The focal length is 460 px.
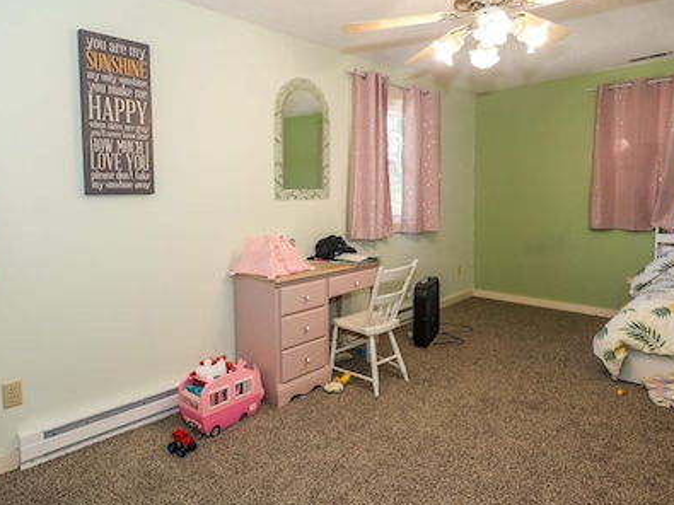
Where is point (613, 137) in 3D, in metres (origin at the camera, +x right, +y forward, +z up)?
(2.48, 4.23, 1.06)

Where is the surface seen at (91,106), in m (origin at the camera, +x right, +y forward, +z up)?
(-1.18, 2.07, 0.70)

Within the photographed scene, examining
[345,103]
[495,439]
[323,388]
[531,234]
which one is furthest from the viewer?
[531,234]

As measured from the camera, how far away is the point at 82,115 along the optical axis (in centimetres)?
206

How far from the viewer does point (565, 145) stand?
15.0 ft

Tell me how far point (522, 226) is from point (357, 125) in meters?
2.39

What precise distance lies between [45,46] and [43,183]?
62cm

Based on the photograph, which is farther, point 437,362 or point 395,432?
point 437,362

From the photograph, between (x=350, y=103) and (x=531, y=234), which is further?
(x=531, y=234)

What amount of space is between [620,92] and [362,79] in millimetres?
2417

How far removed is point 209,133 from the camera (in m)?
2.60

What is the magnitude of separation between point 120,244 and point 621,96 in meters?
4.33

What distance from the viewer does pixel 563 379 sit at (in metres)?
3.06

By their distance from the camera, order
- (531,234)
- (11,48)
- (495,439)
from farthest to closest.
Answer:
(531,234)
(495,439)
(11,48)

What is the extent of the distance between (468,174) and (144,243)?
3.80 metres

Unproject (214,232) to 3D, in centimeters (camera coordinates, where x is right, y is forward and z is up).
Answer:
(-75, 271, 13)

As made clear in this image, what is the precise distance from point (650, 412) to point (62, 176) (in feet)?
10.7

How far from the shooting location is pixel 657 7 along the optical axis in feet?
9.09

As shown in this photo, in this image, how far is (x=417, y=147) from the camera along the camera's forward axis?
4.09m

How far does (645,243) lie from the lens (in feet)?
13.9

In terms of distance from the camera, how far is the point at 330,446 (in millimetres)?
2248

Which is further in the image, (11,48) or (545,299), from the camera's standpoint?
(545,299)

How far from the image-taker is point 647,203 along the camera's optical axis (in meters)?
4.14
